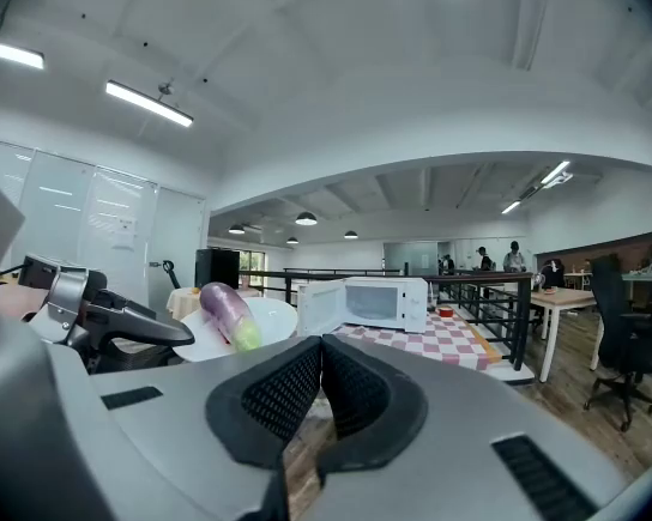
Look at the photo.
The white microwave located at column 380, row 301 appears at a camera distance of 93.4 cm.
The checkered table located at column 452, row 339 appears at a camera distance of 67.4 cm.
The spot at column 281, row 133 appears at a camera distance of 244.2 cm.
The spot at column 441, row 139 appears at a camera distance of 144.6 cm.
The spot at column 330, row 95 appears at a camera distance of 205.5 cm.
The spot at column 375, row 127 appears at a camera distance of 177.2 cm.
